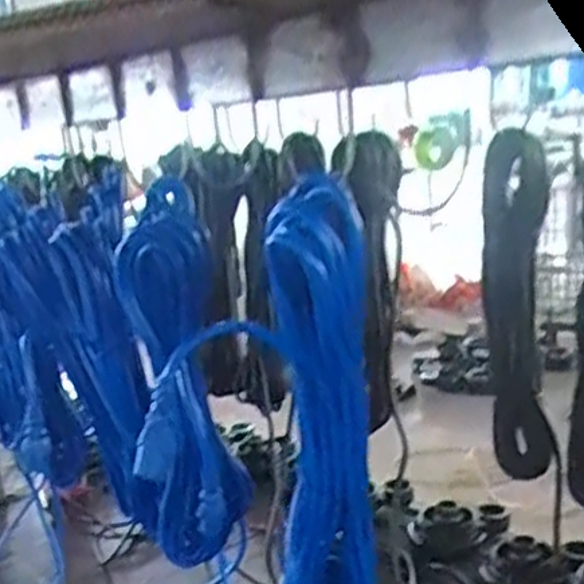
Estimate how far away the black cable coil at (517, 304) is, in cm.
92.8
